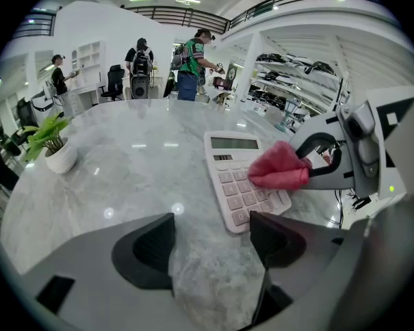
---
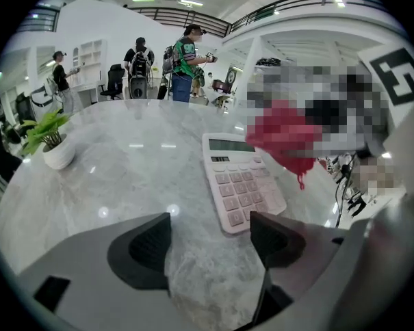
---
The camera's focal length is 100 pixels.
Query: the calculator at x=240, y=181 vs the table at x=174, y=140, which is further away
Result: The table is the farther one.
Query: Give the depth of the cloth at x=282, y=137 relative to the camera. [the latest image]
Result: I'd estimate 9cm.
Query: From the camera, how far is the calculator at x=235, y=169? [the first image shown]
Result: The depth is 14cm.
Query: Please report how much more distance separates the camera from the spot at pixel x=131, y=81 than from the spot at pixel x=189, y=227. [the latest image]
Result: My estimate is 148cm.
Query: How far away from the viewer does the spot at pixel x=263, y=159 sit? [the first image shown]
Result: About 12cm from the camera.
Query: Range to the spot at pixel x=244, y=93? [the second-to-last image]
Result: 222cm.
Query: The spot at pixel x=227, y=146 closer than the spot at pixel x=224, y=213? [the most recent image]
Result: no
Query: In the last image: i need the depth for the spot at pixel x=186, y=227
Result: It's about 10cm away.
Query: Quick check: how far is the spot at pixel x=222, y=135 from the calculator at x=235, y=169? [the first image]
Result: Somewhere around 6cm.
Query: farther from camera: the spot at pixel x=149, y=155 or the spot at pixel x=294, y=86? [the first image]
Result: The spot at pixel x=294, y=86, it's more distant.
